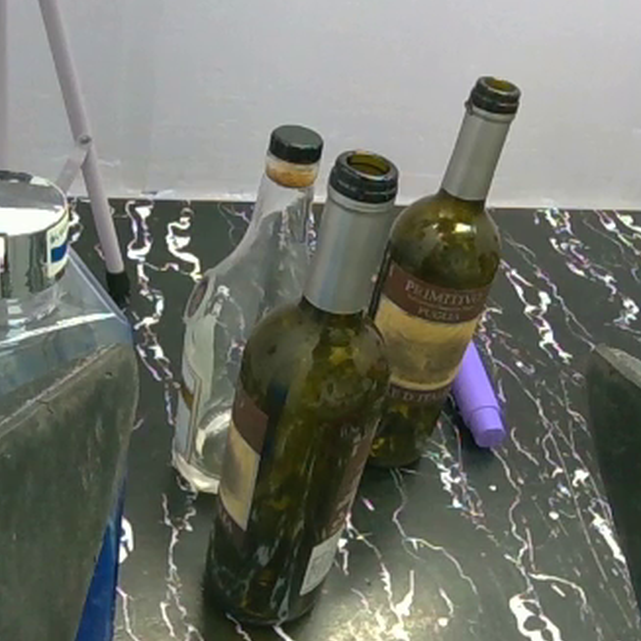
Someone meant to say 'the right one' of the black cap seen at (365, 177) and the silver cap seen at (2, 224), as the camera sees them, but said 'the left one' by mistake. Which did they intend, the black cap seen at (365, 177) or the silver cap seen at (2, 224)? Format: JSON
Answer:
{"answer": "the black cap"}
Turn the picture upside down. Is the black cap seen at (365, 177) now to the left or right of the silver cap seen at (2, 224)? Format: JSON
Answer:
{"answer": "left"}
